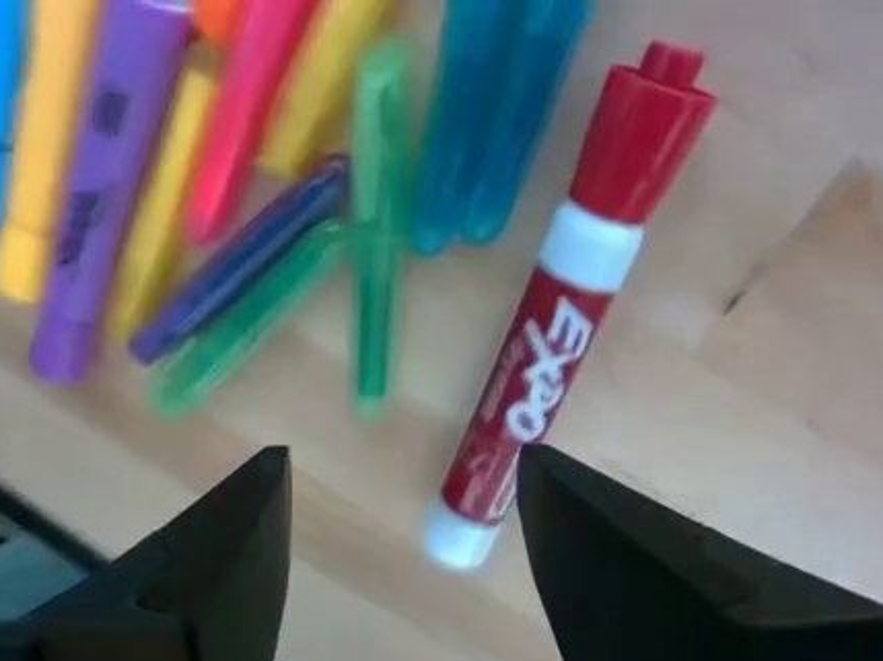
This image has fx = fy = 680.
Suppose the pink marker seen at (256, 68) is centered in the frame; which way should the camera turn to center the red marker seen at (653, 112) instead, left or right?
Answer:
right
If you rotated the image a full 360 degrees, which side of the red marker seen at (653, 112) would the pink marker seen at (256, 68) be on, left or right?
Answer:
left
